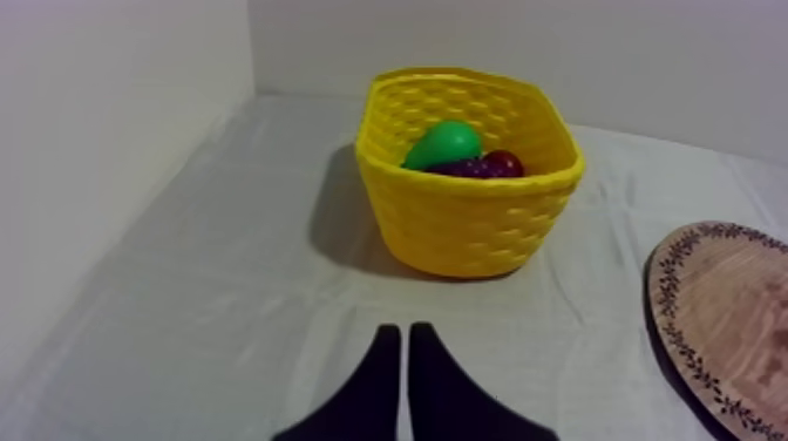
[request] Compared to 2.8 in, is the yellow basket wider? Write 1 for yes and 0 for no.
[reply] 1
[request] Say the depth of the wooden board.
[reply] 15.0 in
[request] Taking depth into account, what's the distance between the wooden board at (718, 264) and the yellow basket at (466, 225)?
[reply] 11.4 in
